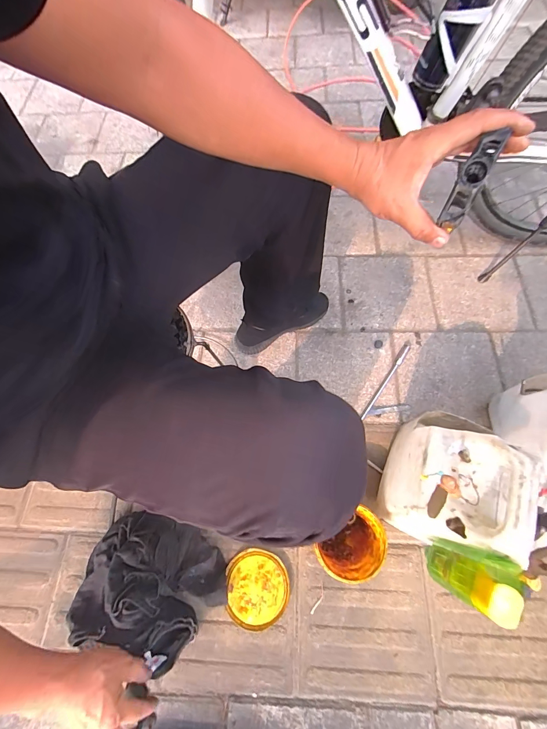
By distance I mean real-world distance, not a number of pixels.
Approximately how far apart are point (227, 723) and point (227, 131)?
913mm

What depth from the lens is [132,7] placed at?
0.781 feet

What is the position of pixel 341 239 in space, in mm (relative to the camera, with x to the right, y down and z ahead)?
(206, -378, 977)

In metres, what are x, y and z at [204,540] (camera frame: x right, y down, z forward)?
(-0.146, 0.372, 0.683)

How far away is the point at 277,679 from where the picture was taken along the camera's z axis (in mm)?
594

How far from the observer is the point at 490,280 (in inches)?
35.21

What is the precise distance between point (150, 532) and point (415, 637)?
0.543m

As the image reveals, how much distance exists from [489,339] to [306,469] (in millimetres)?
810

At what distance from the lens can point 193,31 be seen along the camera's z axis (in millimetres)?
266

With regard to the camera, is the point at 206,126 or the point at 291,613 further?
the point at 291,613

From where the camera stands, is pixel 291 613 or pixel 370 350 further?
pixel 370 350

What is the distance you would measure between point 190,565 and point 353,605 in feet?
1.075

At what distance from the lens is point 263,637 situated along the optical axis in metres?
0.620

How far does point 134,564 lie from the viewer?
0.612m

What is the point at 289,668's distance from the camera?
59.9 centimetres

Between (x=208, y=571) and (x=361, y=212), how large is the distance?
3.395 feet

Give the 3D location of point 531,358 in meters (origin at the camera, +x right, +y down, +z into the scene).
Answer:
(0.637, -0.014, 0.799)

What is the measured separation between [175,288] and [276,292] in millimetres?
226

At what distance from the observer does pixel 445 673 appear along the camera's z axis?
23.02 inches

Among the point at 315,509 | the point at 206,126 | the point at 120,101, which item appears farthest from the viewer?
the point at 206,126

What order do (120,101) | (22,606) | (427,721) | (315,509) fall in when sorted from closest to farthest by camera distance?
(315,509) → (120,101) → (427,721) → (22,606)

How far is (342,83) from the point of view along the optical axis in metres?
1.294

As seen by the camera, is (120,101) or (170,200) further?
(170,200)
